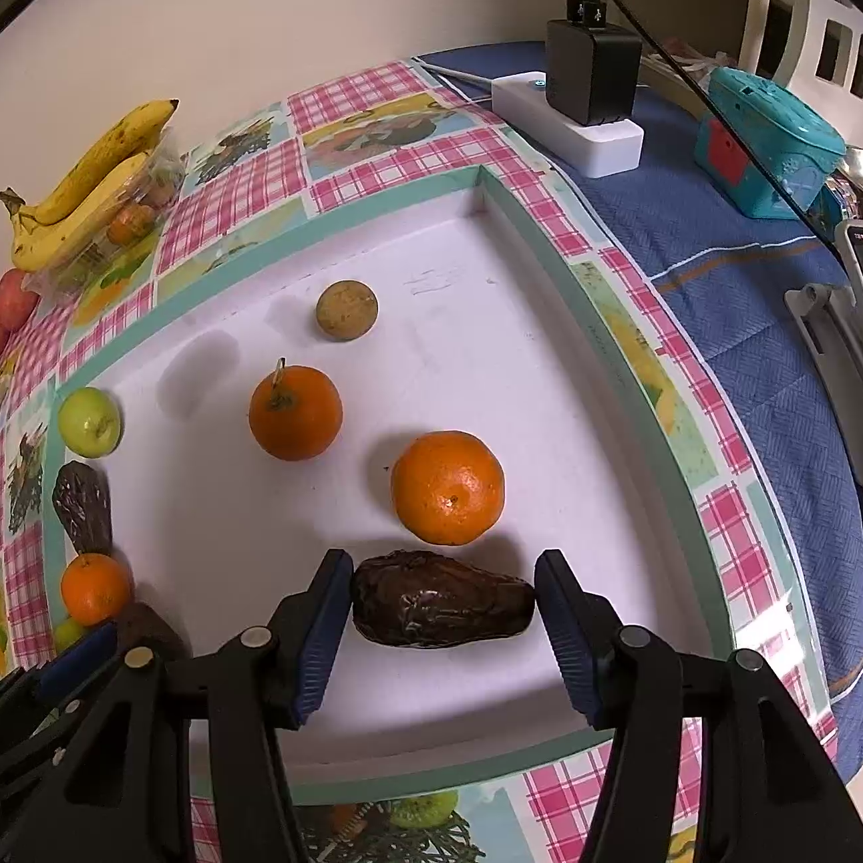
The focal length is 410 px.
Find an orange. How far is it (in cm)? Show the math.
Position in the image: (447, 487)
Opposite edges: (390, 488), (505, 488)
Apparent size = 505 - 390 = 115 px
Real size ≈ 3.5 cm
Distance from the camera = focal length × real size / apparent size = 410 × 3.5 / 115 = 12.5 cm
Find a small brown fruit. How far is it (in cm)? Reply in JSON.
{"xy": [346, 310], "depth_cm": 15.3}
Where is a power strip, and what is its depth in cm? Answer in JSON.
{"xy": [568, 121], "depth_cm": 17.4}
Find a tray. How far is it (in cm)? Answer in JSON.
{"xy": [532, 362], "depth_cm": 15.6}
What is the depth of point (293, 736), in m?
0.128
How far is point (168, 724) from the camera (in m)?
0.053
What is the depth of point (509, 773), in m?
0.091
